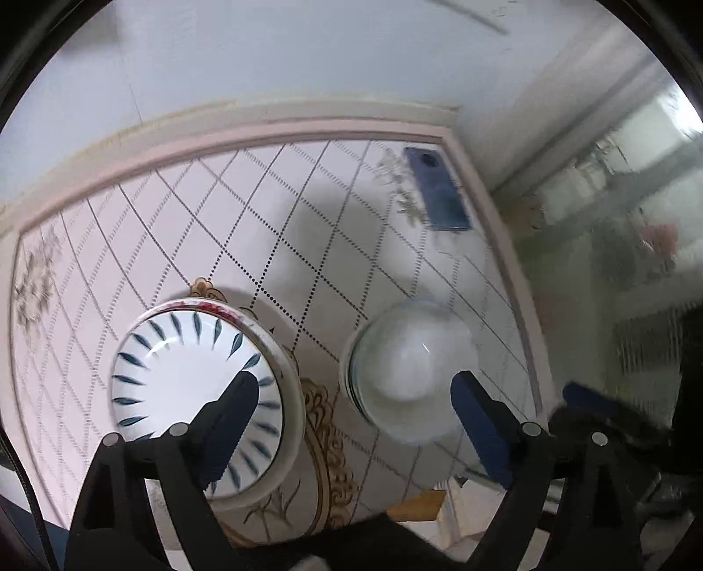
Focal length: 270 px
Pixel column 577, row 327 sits 38.8 centimeters from the camera.
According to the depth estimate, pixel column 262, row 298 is 27.6 centimeters from the camera.
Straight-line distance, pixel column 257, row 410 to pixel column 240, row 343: 6.4 centimeters.
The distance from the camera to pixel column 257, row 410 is 22.2 centimeters.
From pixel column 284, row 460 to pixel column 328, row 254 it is 22.3 centimeters.
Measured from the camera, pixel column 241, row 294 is 27.0 centimeters away.
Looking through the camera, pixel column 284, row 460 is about 20.2 centimeters away.
